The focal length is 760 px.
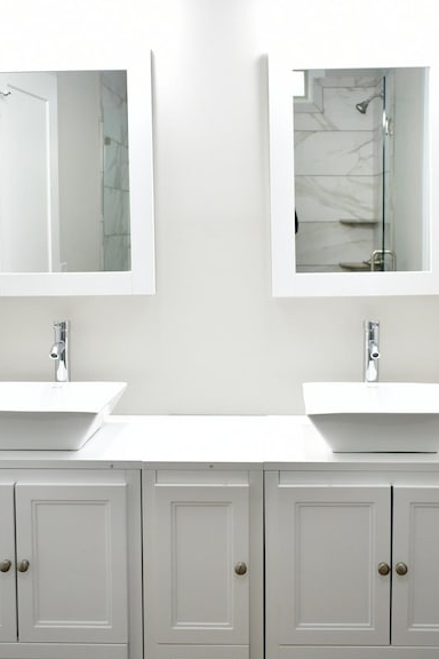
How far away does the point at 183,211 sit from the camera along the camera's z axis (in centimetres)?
234

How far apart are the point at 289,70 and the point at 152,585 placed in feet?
4.88

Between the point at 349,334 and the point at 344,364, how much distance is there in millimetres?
94

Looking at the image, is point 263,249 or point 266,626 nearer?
point 266,626

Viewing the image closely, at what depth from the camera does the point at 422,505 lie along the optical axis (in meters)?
1.91

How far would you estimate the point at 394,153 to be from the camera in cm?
224

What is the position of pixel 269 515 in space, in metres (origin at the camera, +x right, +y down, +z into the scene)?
(0.13, 0.46, 1.95)

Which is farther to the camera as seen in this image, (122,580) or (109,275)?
(109,275)

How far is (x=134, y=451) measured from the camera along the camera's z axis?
203cm

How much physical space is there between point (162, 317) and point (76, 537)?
2.34 ft

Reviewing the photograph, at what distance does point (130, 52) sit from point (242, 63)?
0.34 meters

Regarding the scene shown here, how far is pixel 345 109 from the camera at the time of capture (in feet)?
7.32

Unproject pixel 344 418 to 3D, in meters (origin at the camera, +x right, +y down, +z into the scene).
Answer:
(0.31, 0.22, 1.89)

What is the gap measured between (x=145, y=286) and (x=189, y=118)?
533 mm

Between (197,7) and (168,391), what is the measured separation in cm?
119

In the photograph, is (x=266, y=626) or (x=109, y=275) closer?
(x=266, y=626)

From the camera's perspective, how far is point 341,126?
2.24 meters

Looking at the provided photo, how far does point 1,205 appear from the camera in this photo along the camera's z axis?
2.37 meters

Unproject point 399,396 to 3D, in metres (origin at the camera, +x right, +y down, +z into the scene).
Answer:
(0.52, 0.19, 2.22)

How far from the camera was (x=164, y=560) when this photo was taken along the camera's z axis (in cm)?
197

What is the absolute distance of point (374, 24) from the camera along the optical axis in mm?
2226
